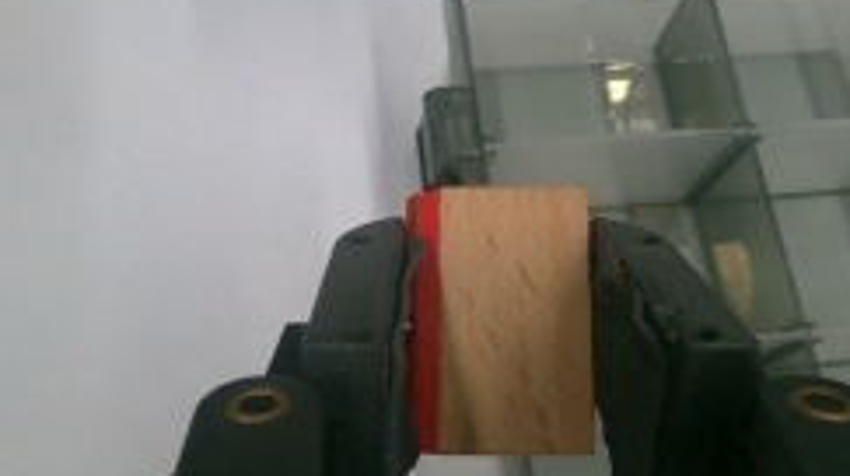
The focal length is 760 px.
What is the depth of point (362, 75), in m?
0.224
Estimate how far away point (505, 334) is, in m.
0.083
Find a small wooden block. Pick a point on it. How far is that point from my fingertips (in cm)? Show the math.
Where the fingertips would meet: pixel (492, 275), depth ≈ 11.2 cm
Small wooden block: pixel (501, 320), depth ≈ 8.3 cm
Forward = object depth - fingertip depth = 8.3 - 11.2 = -2.9 cm
Right of the fingertips ≈ -0.1 cm
Down from the fingertips ≈ 0.3 cm
Straight-line distance = sqrt(forward^2 + right^2 + down^2) = sqrt((-2.9)^2 + (-0.1)^2 + 0.3^2) = 2.9 cm
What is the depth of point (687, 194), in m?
0.205
